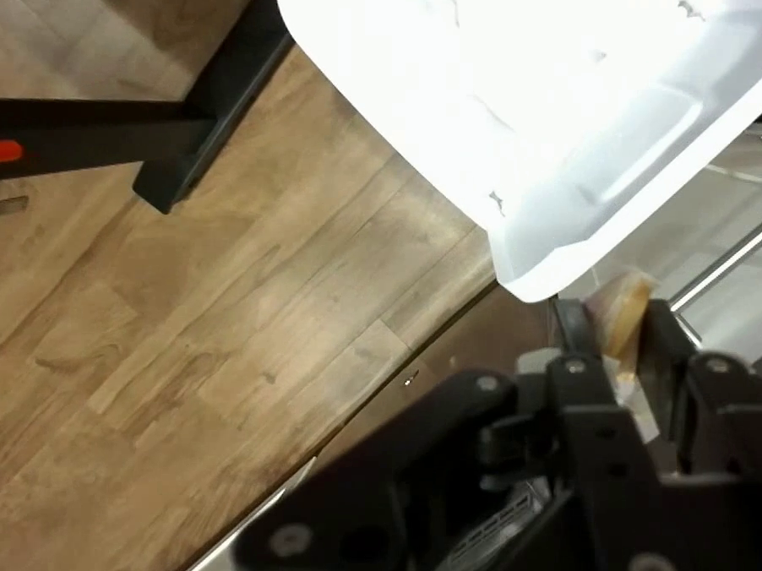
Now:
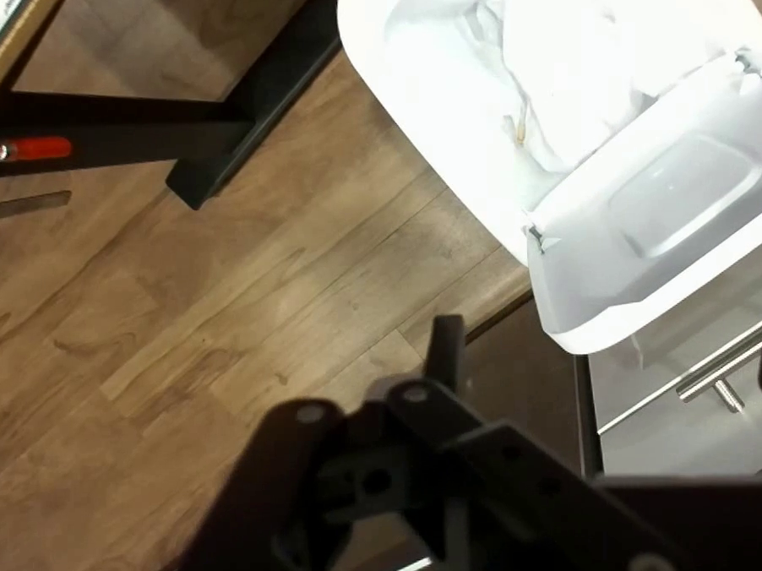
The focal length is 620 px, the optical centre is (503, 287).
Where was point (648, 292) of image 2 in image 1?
[594, 230]
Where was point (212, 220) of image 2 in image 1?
[184, 223]
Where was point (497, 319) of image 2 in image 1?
[479, 298]
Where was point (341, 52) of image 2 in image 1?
[294, 42]
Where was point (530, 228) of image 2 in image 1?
[491, 193]
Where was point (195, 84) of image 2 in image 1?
[154, 87]
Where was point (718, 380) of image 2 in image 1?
hidden
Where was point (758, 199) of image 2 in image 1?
[696, 130]
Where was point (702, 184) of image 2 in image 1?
[648, 127]
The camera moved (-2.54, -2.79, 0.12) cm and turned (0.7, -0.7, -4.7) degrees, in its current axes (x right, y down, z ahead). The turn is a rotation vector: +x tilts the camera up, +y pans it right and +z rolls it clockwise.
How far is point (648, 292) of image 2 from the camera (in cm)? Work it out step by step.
Match in image 1: (594, 230)
Lens distortion: small
Corrected for the turn = (594, 230) rotated by (-0.7, 0.7, 4.7) degrees = (606, 245)
Parallax in y = 245 - 292 = -47 px
Pixels from centre = 245 - 287 = -42 px
Depth = (focal length × move down - pixels from centre × move ahead) / parallax = (620 × (-2.79) - (-42) × 0.12) / (-47) = (-1729.8 - (-5.04)) / (-47) = -1724.76 / (-47) = 36.7 cm
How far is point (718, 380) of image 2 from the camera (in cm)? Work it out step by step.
Match in image 1: hidden, so can't triangulate
Estimated depth ≈ 40.7 cm
